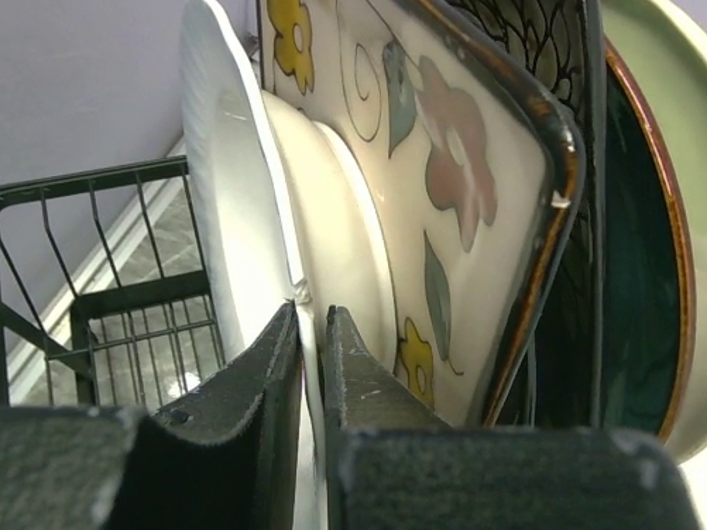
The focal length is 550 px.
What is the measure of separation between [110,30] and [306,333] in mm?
396

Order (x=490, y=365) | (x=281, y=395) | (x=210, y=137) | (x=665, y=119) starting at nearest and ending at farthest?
(x=281, y=395), (x=490, y=365), (x=665, y=119), (x=210, y=137)

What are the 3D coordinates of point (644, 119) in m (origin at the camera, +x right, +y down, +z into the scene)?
(0.072, -0.036, 0.137)

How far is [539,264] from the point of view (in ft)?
0.277

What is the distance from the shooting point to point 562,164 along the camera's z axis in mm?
75

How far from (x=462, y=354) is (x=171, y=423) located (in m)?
0.075

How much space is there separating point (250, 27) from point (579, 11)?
1.955ft

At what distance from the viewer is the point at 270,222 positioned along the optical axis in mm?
235

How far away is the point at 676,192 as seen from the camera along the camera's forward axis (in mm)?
136

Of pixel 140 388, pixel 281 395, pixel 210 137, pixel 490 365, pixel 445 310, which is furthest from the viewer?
pixel 140 388

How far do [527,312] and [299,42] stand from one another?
0.541ft

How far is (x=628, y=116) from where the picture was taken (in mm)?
138

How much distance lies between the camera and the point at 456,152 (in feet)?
0.365

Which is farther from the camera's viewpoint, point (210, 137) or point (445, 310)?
point (210, 137)

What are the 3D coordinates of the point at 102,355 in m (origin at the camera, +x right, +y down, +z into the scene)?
(-0.214, 0.078, 0.465)

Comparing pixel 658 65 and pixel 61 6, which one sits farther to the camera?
pixel 61 6

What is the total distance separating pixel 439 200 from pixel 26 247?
1.382ft

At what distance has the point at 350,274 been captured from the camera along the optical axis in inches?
6.54

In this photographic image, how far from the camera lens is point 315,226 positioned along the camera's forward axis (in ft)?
0.522

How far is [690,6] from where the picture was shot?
0.420 meters

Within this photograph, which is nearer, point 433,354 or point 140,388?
point 433,354

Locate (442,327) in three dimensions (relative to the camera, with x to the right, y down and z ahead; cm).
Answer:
(2.3, 1.6, 14.2)

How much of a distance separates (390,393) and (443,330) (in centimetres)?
5.7
